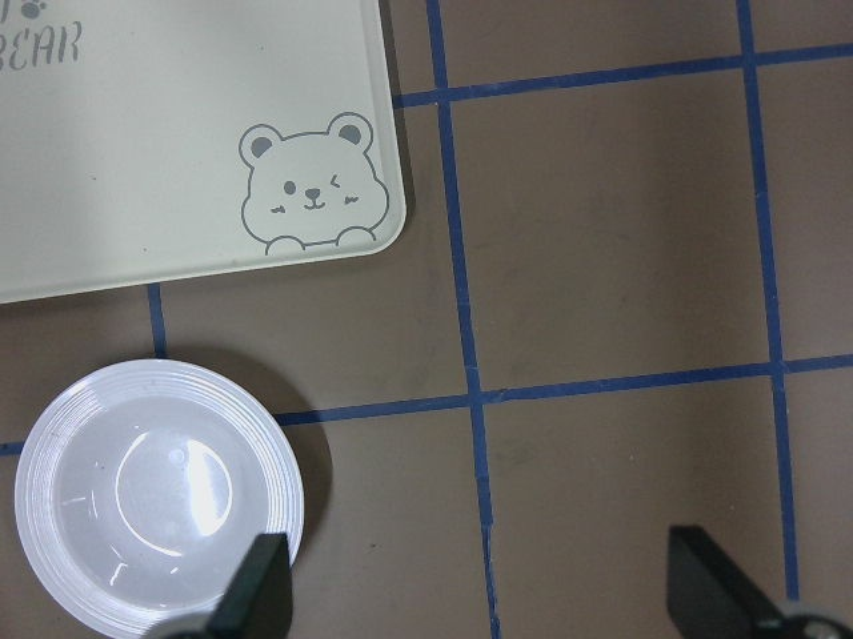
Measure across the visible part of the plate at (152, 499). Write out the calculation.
Physical size ≈ 22.0 cm
Edges: (15, 499), (303, 499)
Size in pixels = 303 − 15 = 288 px
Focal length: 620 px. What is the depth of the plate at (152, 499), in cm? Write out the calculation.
Distance = focal length × physical size ÷ size in pixels = 620 × 22.0 ÷ 288 = 47.4 cm
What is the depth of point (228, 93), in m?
0.476
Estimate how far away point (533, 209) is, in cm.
48.1
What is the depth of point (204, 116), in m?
0.478
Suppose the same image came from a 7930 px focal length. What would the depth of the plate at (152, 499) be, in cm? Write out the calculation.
Distance = focal length × physical size ÷ size in pixels = 7930 × 22.0 ÷ 288 = 605.8 cm
